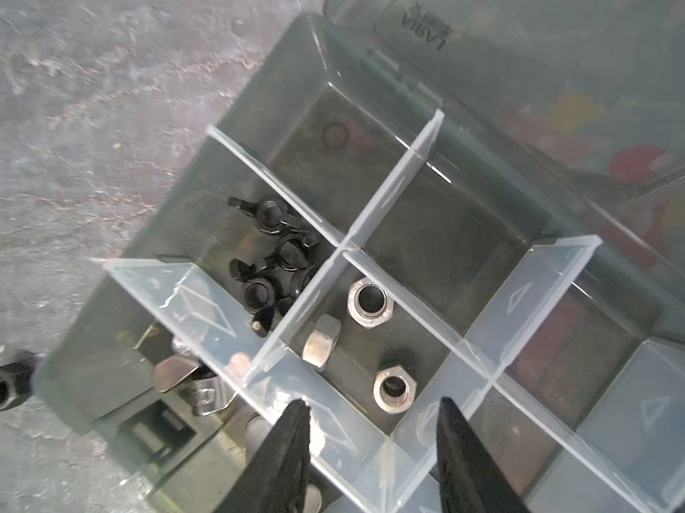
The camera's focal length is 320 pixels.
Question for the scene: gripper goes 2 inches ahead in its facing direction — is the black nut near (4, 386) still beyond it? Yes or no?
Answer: yes
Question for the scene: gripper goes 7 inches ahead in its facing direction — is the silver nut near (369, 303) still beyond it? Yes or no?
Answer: no
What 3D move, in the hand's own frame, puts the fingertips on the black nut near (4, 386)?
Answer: left: 214 millimeters; down: 64 millimeters; forward: 66 millimeters
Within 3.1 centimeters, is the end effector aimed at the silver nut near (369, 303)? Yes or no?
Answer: yes
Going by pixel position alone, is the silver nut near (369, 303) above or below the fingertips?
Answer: above
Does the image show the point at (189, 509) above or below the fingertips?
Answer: below
